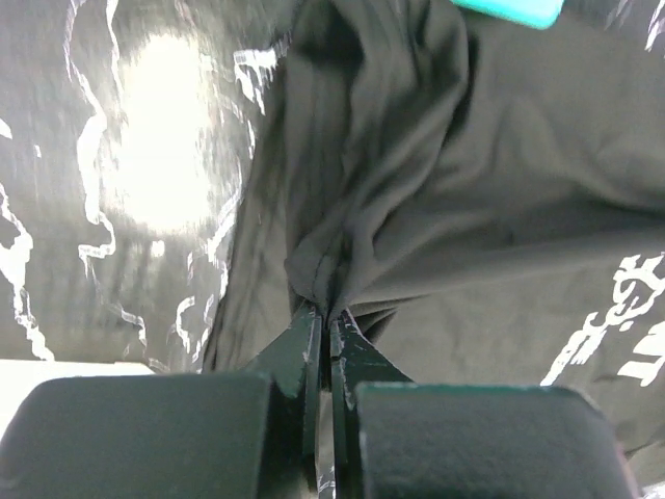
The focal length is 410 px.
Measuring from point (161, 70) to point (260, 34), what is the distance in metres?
0.043

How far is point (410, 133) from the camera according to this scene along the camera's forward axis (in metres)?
0.195

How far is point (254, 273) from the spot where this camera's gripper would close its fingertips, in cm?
8.9

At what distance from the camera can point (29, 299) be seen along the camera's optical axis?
0.211 m

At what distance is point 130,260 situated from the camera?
0.208m

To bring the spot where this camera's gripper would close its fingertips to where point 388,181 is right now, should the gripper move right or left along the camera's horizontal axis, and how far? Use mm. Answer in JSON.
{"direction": "right", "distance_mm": 29}

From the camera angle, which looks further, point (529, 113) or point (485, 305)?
point (485, 305)

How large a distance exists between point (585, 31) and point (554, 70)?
0.062ft

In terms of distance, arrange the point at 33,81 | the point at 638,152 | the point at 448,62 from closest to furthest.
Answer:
the point at 33,81 < the point at 448,62 < the point at 638,152

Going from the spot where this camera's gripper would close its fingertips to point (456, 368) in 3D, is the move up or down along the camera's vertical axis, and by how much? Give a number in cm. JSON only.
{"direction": "down", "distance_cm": 6.8}

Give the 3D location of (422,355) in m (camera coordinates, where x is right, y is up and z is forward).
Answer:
(0.063, -0.072, 0.287)

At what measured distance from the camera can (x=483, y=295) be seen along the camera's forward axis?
0.892ft

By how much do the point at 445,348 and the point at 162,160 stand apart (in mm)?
221

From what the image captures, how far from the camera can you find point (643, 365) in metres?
0.350

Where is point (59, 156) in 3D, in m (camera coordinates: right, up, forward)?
(-0.119, 0.042, 0.174)

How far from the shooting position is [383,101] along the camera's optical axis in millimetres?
187

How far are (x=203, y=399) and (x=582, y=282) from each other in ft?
1.000

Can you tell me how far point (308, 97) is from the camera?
179 mm

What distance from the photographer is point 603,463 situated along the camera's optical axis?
0.030 meters

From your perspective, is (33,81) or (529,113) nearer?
(33,81)

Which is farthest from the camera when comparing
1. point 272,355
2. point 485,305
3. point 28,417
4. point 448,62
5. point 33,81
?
point 485,305

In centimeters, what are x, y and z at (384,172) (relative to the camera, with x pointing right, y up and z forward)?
(2.5, 4.0, 20.1)

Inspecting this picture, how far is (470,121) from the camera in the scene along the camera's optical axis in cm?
20.1

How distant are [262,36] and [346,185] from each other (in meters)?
0.076

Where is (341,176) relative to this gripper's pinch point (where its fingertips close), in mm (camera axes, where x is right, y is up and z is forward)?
(6, 58, 53)

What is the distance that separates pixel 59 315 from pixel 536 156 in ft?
0.903

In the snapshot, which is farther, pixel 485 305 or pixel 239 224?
pixel 485 305
